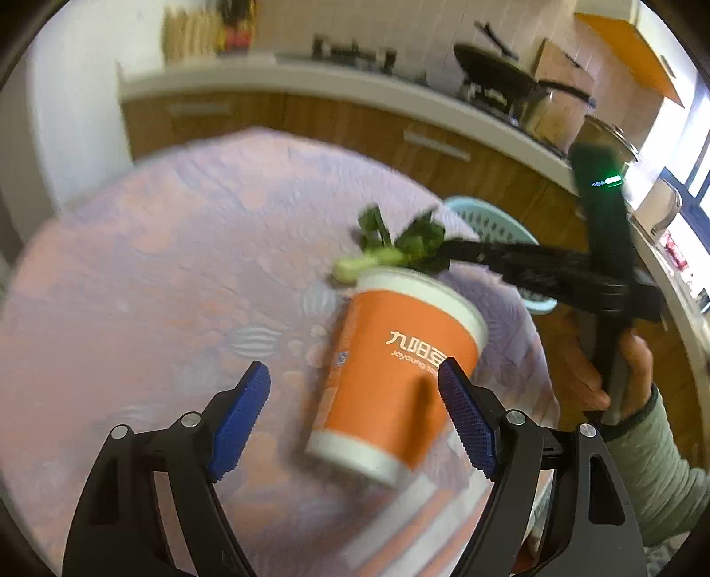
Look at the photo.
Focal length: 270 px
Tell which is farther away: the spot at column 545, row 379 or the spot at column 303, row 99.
The spot at column 303, row 99
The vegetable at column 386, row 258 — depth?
212mm
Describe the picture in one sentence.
A gripper with blue pads reaches over a patterned tablecloth towards an orange and white container beside a leafy green vegetable, while a hand holds another black gripper in a kitchen.
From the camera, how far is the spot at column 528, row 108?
647mm
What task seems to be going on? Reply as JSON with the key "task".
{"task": "handling items on a kitchen table with grippers"}
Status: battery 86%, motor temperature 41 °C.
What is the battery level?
86%
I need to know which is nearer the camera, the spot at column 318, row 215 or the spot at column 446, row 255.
The spot at column 446, row 255
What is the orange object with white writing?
A cup-shaped container
